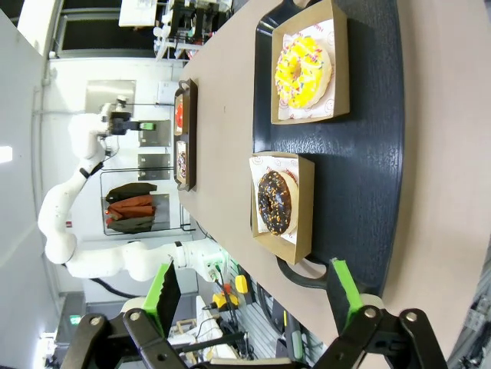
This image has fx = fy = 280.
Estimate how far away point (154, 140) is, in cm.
414.5
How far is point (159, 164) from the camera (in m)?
4.22
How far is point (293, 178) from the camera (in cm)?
36.6
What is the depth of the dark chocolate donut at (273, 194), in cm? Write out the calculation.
Real size: about 9.2 cm
Edges: (274, 171), (274, 234)
Size in the image = 234 - 171 = 63 px
Distance = focal length * real size / size in the image = 280 * 9.2 / 63 = 40.9 cm
